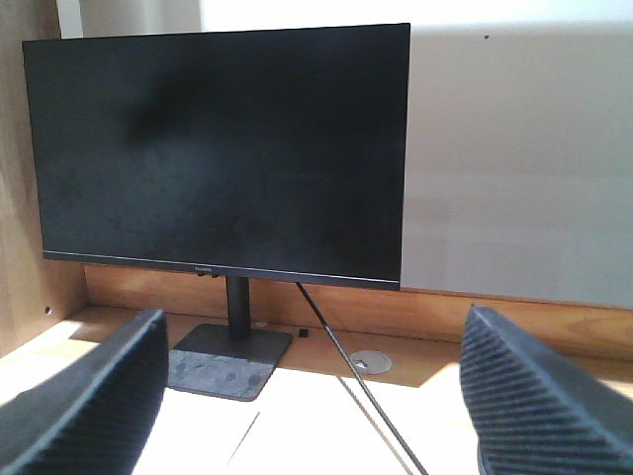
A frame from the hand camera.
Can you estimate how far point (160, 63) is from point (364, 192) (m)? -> 0.314
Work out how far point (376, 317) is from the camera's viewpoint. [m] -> 0.832
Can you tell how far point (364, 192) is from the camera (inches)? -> 23.9
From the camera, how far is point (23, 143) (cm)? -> 78.4
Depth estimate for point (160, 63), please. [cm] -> 64.1
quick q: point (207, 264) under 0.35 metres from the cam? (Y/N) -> N
